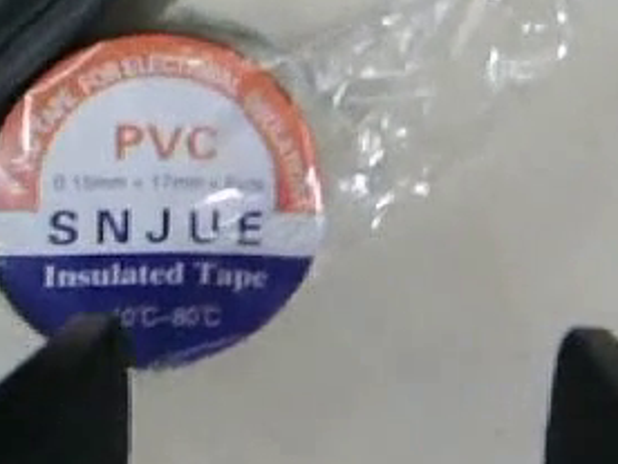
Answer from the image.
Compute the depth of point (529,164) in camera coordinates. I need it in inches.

Depth: 7.5 inches.

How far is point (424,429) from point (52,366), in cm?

Estimated: 10.7 centimeters.

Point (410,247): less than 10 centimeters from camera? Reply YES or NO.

NO.

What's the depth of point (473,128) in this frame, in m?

Roughly 0.188 meters from the viewpoint.

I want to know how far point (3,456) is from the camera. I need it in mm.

The camera is 87 millimeters from point (3,456).

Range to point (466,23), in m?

Roughly 0.184 meters from the viewpoint.

